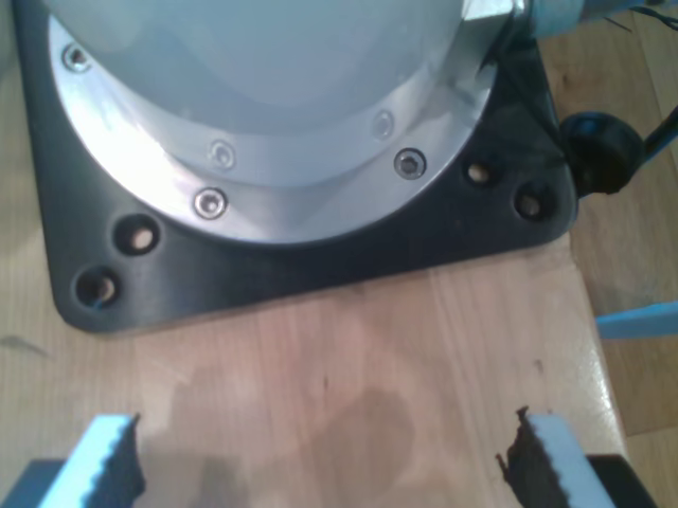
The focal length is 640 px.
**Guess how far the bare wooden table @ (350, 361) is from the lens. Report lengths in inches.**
Looks like 7.0 inches.

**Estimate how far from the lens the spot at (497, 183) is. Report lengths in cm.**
About 18.3 centimeters from the camera.

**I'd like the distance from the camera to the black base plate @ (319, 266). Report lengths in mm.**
It's about 166 millimeters away.

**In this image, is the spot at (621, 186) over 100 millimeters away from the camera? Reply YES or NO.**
YES

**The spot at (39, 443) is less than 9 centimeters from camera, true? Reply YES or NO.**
NO

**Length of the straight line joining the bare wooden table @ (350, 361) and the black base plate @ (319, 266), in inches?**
1.2 inches or so.

